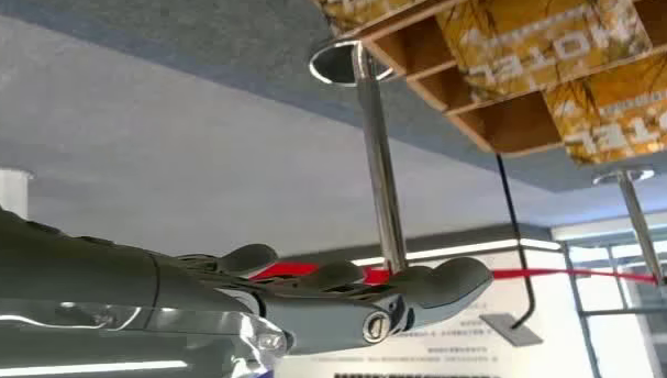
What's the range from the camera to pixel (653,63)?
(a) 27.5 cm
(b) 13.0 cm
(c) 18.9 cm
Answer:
(c)
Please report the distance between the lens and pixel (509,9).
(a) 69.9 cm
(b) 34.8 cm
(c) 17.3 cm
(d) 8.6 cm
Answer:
(c)
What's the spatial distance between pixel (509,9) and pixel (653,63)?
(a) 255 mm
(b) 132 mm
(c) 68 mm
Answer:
(c)
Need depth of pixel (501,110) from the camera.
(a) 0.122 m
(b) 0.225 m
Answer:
(b)
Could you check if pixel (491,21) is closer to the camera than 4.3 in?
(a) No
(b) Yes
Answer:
(a)
